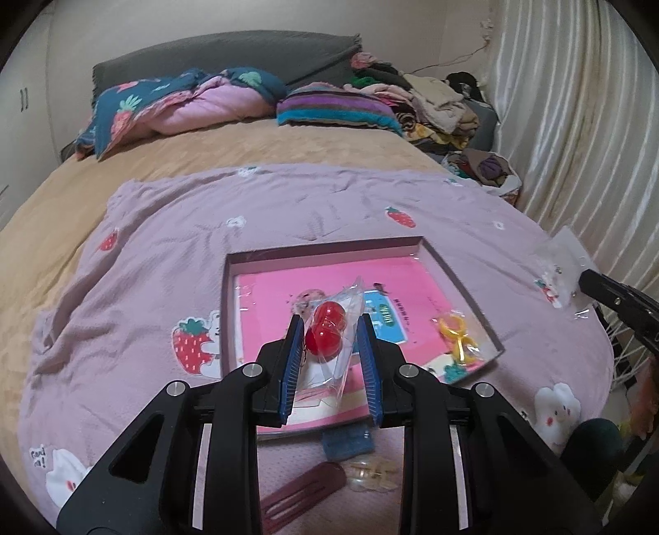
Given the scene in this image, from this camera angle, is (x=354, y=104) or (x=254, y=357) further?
(x=354, y=104)

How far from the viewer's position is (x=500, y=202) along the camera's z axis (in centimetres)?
62.9

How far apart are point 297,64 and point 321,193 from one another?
1639 mm

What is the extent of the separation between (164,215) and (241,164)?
11.75 inches

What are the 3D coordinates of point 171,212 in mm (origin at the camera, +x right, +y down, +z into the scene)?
(-301, -95, 413)

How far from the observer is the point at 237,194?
1.570ft

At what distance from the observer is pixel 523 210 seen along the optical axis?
1283 mm

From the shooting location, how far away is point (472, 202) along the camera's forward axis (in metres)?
0.596

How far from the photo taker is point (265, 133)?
0.890 meters

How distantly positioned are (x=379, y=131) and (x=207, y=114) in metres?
0.804

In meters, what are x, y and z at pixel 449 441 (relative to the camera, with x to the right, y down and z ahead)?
(0.030, 0.045, 0.047)

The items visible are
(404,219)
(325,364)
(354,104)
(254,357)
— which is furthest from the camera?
(354,104)

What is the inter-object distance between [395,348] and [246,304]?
9.73 inches

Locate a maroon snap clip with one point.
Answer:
(305, 494)

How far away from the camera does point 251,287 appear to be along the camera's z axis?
1.061 feet

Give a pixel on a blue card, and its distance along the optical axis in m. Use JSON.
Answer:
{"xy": [389, 319], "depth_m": 0.306}

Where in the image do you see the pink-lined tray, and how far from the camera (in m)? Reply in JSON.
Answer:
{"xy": [231, 313], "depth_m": 0.281}

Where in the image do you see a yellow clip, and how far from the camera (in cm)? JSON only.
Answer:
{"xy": [455, 338], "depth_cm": 27.6}

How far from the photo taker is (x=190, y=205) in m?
0.436

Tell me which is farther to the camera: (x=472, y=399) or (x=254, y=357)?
(x=254, y=357)

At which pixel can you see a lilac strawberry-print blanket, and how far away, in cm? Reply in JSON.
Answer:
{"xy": [165, 255], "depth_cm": 32.6}

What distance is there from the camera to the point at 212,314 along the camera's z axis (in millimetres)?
284
